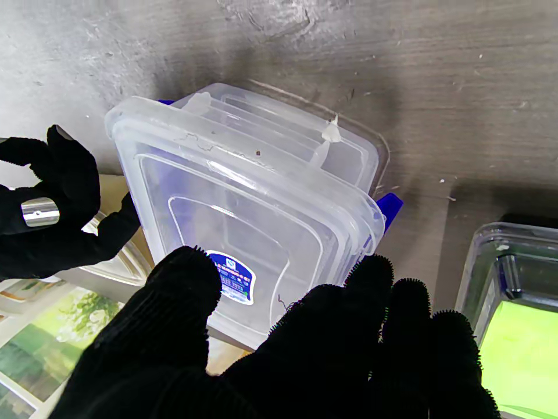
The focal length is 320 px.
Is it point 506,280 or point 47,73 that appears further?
point 47,73

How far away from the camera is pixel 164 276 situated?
80 mm

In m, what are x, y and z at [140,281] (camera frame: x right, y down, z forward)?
(-0.151, 0.080, 0.356)

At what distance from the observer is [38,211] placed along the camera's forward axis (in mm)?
176

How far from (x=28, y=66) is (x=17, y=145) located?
11.5 cm

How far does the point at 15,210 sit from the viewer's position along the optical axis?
171mm

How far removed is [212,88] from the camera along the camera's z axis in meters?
0.199

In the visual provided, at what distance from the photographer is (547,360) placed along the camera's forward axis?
0.485 feet

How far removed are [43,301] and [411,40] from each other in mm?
926

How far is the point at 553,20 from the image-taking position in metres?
0.112

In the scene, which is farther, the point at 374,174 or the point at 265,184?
the point at 374,174

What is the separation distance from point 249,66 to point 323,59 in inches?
1.83

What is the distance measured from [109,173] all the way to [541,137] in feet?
1.203

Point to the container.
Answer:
(238,204)

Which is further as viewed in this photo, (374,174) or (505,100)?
(374,174)

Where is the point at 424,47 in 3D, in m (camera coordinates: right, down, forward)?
(0.064, -0.071, 0.138)

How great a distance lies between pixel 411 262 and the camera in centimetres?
22.5

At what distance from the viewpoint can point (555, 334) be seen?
135 mm
